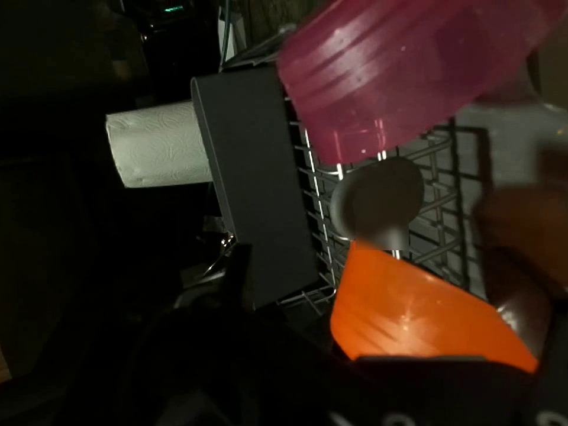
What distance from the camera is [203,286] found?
90.3 centimetres

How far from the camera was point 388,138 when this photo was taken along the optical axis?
155 mm

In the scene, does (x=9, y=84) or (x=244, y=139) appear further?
(x=9, y=84)

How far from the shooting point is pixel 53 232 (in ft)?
3.569

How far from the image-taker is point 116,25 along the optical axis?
1.525m

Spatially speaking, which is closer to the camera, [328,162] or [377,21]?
[377,21]

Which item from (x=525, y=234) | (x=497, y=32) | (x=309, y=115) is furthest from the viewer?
(x=525, y=234)

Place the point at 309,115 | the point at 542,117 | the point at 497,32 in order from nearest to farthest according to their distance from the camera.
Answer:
the point at 497,32 → the point at 309,115 → the point at 542,117

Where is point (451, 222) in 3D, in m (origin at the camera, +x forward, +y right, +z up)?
(0.321, 0.124, -0.007)

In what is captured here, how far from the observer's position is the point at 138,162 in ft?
2.330

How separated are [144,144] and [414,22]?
628mm

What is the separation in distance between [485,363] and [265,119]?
485 mm

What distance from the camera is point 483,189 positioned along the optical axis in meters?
0.285

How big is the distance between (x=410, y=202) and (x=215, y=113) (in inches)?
13.39

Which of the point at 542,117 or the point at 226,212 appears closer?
the point at 542,117

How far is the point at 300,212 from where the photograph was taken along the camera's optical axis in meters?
0.598

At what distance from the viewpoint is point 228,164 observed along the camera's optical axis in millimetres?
542

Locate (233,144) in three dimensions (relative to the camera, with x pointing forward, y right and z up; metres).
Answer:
(0.538, -0.063, 0.085)

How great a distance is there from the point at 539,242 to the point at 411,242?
131mm

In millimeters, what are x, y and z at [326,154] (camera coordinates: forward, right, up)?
(184, 18, 25)

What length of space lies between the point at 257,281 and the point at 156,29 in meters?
0.854

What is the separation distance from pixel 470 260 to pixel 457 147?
0.082m

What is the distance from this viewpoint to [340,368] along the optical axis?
0.085 meters
